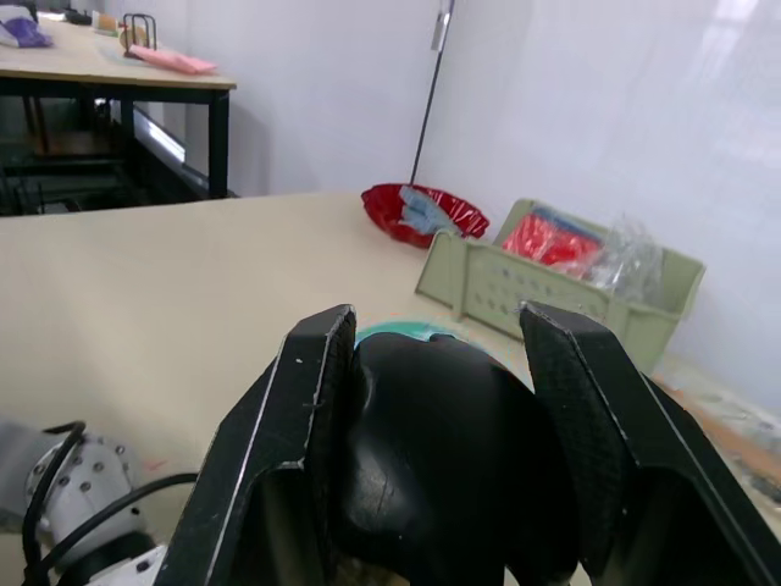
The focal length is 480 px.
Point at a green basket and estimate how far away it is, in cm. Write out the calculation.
Pixel: (483, 281)
Edges: (435, 238), (676, 324)
Size in the image = √((676 − 435)² + (324 − 238)²) = 256 px
True size ≈ 28.9 cm
Distance = focal length × true size / size in the image = 480 × 28.9 / 256 = 54.2 cm
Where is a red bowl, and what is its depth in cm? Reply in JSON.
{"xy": [383, 204], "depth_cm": 86.8}
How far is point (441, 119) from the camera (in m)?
1.015
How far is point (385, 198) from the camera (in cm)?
87.8
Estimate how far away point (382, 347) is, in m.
0.085
